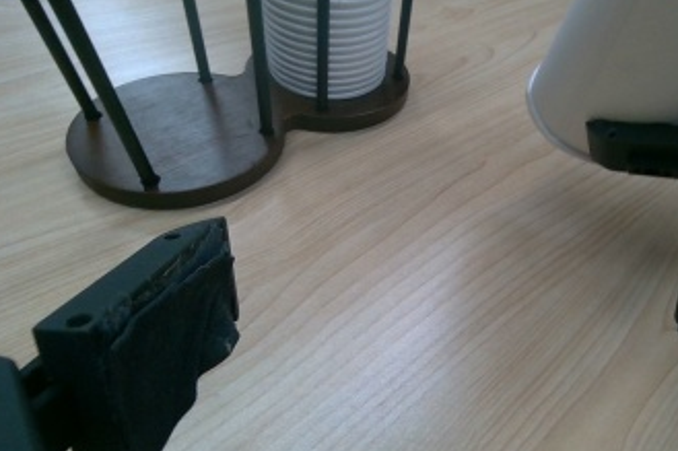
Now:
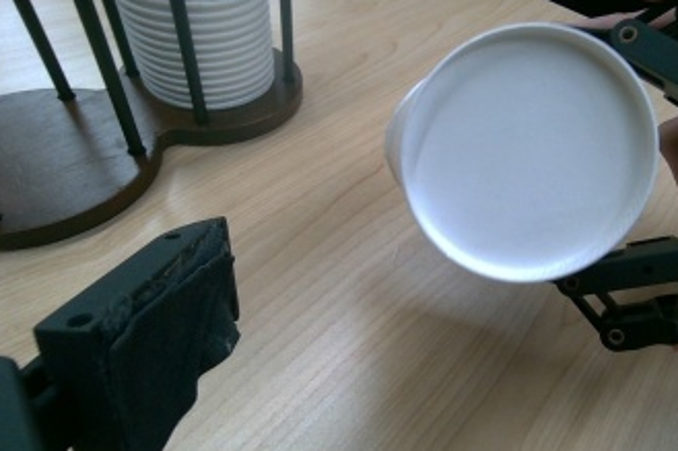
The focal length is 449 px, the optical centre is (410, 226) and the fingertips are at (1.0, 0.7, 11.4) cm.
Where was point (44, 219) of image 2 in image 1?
[191, 184]
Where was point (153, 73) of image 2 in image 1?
[283, 62]
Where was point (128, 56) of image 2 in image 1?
[260, 46]
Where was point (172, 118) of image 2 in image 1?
[296, 104]
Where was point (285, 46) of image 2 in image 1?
[400, 44]
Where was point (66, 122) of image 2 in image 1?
[207, 102]
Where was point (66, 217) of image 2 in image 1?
[209, 184]
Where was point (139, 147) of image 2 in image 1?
[269, 128]
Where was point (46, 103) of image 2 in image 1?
[189, 85]
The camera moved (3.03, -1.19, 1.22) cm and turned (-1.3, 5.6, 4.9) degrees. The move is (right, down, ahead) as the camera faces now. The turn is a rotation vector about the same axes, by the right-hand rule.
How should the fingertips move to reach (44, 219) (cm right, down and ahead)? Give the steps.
In image 1: (191, 184)
Lens distortion: small
With the camera's turn undone = (191, 184) rotated by (1.3, -5.6, -4.9) degrees = (130, 193)
Shift in x = 130 - 44 = 86 px
Pixels from centre = 130 - 410 = -280 px
Depth = (focal length * move right - pixels from centre * move ahead) / shift = (449 * 3.03 - (-280) * 1.22) / 86 = (1360.47 - (-341.6)) / 86 = 1702.07 / 86 = 19.8 cm
Right of the camera: about -16.3 cm
Down from the camera: about -0.3 cm
From the fingertips = (right, down, depth) - fingertips = (-16.3, -0.3, 19.8) - (1.0, 0.7, 11.4) = (-17.3, -1.0, 8.4) cm
Is that point where the fingertips would close? no
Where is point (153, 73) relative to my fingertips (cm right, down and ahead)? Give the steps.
In image 1: (283, 62)
Lens distortion: small
With the camera's turn undone = (283, 62) rotated by (1.3, -5.6, -4.9) degrees = (218, 58)
Shift in x = 218 - 153 = 65 px
Pixels from centre = 218 - 410 = -192 px
Depth = (focal length * move right - pixels from centre * move ahead) / shift = (449 * 3.03 - (-192) * 1.22) / 65 = (1360.47 - (-234.24)) / 65 = 1594.71 / 65 = 24.5 cm
Right of the camera: about -14.2 cm
Down from the camera: about -8.5 cm
From the fingertips = (right, down, depth) - fingertips = (-14.2, -8.5, 24.5) - (1.0, 0.7, 11.4) = (-15.2, -9.2, 13.1) cm
Is that point where the fingertips would close? no
